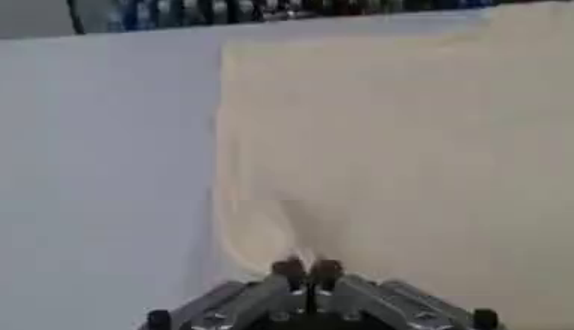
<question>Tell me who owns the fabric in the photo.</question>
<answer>Can't tell from the photo</answer>
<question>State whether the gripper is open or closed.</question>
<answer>Closed</answer>
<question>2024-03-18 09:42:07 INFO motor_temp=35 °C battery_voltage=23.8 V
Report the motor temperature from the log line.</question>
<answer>35 °C</answer>
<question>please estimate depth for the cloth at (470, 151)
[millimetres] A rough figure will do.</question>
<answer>375 mm.</answer>
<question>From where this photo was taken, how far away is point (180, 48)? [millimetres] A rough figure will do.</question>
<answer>581 mm.</answer>
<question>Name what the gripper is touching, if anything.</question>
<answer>A cream-coloured cloth</answer>
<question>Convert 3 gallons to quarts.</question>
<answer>12 quarts</answer>
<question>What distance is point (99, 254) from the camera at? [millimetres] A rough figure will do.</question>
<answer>312 mm.</answer>
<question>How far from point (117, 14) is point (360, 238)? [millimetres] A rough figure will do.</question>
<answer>1258 mm.</answer>
